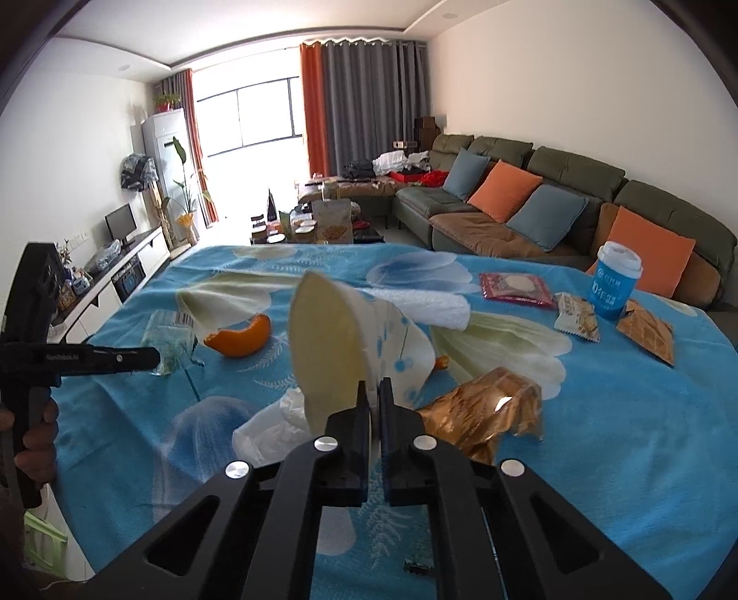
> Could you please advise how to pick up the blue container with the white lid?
Keep it upright and grip gently.
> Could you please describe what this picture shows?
A gripper reaches over a table with a blue patterned cloth and assorted small items on it, in a living room with a long sofa and cushions.
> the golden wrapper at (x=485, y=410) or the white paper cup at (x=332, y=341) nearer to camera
white paper cup
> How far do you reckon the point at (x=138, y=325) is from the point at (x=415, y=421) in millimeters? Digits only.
355
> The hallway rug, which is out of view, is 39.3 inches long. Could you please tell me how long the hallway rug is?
The hallway rug is 39.3 inches long.
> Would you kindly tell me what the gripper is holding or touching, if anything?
It is holding a pale cup-like or bowl-like item with blue dots on its outside.
